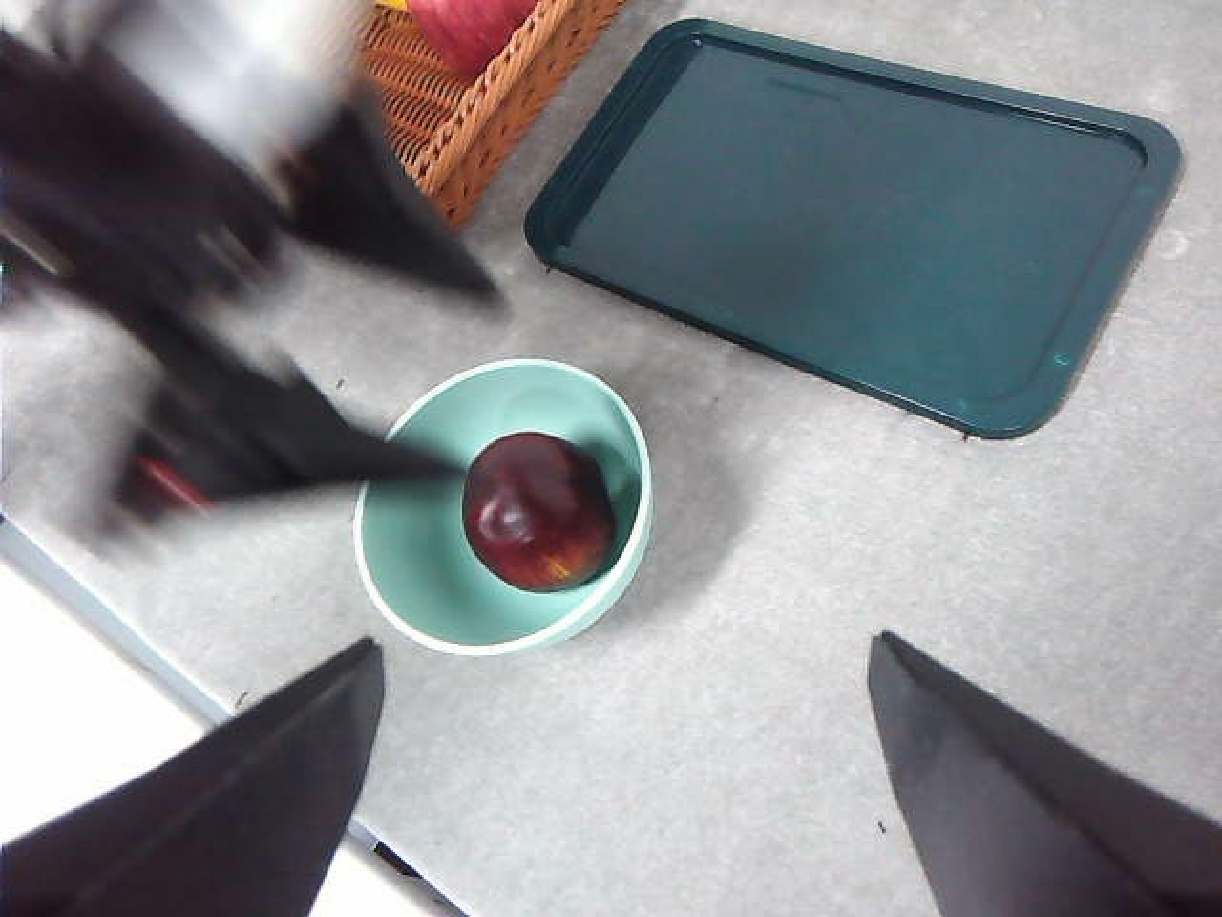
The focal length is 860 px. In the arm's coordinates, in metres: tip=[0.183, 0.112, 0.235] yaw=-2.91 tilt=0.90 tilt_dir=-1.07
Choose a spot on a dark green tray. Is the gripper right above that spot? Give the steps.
Dark green tray: at (860, 213)
Going straight down, the gripper lands at: (812, 817)
Offset right in the image: about 0.048 m
Offset up in the image: about 0.254 m
Image right, in the arm's axes = (cos(yaw), sin(yaw)) = (cos(-2.91), sin(-2.91)) = (-0.973, -0.230)
Image up, in the arm's axes = (-sin(yaw), cos(yaw)) = (0.230, -0.973)
Move = offset right * image right + offset up * image up = 0.048 * (-0.973, -0.230) + 0.254 * (0.230, -0.973) = (0.012, -0.258) m
New position = tip + move = (0.183, 0.112) + (0.012, -0.258) = (0.195, -0.146) m
Length of the move = sqrt(0.012^2 + (-0.258)^2) = 0.258 m
Lined up (within 0.02 m)? 0.258 >= 0.02, so no
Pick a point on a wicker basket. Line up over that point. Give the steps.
Wicker basket: at (468, 98)
Going straight down, the gripper lands at: (812, 817)
Offset right in the image: about -0.122 m
Offset up in the image: about 0.310 m
Image right, in the arm's axes = (cos(yaw), sin(yaw)) = (cos(-2.91), sin(-2.91)) = (-0.973, -0.230)
Image up, in the arm's axes = (-sin(yaw), cos(yaw)) = (0.230, -0.973)
Move = offset right * image right + offset up * image up = -0.122 * (-0.973, -0.230) + 0.310 * (0.230, -0.973) = (0.190, -0.274) m
New position = tip + move = (0.183, 0.112) + (0.190, -0.274) = (0.373, -0.162) m
Length of the move = sqrt(0.190^2 + (-0.274)^2) = 0.333 m
Lined up before moving (within 0.02 m)? 0.333 >= 0.02, so no
